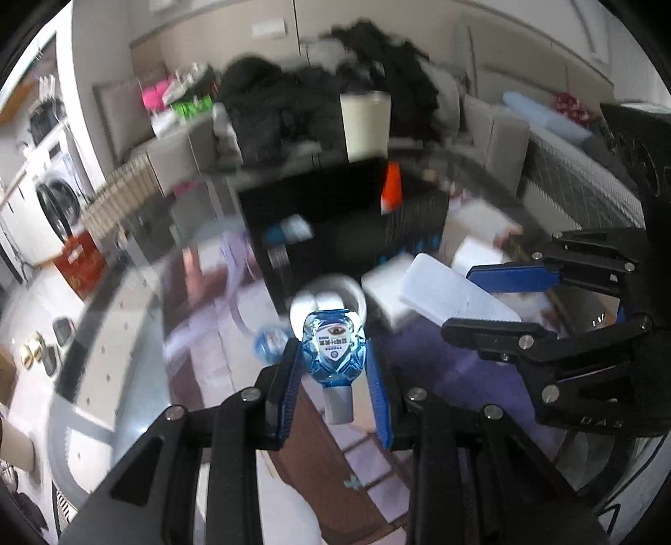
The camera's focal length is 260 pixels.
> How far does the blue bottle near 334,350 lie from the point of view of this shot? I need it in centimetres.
11.1 centimetres.
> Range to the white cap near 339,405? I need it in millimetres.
105 millimetres.
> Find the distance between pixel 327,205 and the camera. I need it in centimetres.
29.0 centimetres.
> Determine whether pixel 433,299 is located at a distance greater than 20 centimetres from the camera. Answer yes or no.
No.
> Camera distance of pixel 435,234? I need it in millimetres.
228 millimetres.
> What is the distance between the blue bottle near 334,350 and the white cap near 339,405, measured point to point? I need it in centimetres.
2.5 centimetres.
